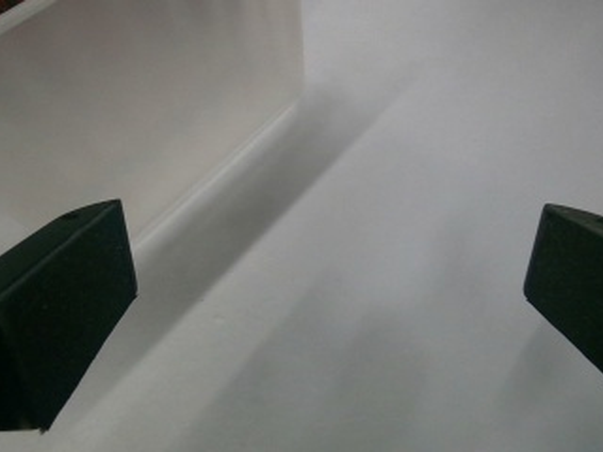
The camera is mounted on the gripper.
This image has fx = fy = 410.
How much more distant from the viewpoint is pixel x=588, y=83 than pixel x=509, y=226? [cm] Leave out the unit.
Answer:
2.9
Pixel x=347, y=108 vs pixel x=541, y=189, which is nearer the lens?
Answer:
pixel x=541, y=189
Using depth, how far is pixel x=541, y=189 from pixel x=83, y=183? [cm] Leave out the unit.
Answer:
16.0
